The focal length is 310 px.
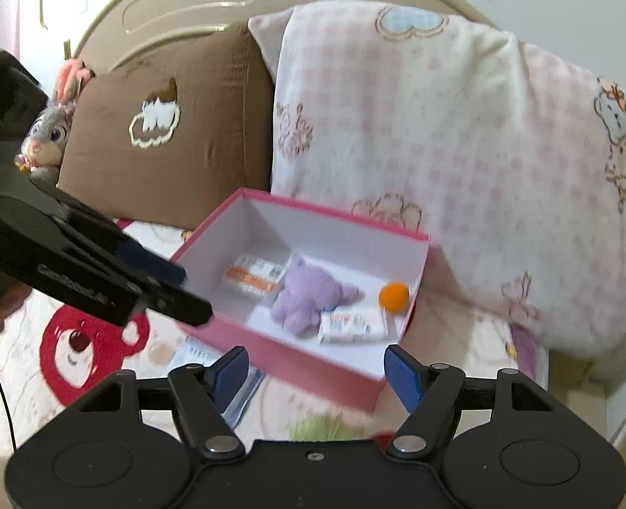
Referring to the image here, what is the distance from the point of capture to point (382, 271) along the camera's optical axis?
452 millimetres

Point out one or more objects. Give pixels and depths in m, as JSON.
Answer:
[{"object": "brown pillow", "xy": [168, 126], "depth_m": 0.456}, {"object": "flat printed packet", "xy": [195, 353], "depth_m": 0.379}]

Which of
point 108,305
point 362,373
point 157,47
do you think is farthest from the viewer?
point 157,47

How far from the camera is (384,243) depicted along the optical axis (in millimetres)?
416

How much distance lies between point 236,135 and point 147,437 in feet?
1.481

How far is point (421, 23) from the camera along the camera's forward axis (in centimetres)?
26.8

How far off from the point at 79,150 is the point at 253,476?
31.75 inches

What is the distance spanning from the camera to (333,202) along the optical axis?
431 mm

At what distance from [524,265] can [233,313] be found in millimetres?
399

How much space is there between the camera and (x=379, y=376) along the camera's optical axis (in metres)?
0.250

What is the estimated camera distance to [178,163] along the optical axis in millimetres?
476

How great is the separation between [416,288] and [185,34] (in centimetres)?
60.6

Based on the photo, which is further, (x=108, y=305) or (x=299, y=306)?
(x=299, y=306)

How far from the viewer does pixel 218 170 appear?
1.515 ft

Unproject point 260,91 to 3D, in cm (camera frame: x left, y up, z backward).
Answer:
(7.8, 24.7, -42.9)

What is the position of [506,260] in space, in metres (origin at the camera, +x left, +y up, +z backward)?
(-0.245, -0.003, -0.349)

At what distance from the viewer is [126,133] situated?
50.7cm

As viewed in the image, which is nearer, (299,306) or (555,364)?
(299,306)
